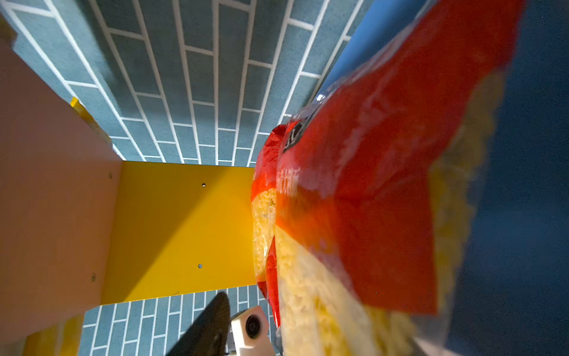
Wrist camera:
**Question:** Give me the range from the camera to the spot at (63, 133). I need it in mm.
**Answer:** roughly 206 mm

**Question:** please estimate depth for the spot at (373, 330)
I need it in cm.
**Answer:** roughly 8.3 cm

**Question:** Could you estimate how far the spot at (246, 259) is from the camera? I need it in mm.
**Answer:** roughly 344 mm

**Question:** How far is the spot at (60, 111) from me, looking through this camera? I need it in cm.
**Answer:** roughly 20.3 cm

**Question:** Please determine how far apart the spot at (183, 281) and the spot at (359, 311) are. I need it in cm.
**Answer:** roughly 30.4 cm

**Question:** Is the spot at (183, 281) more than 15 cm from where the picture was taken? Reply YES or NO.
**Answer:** YES

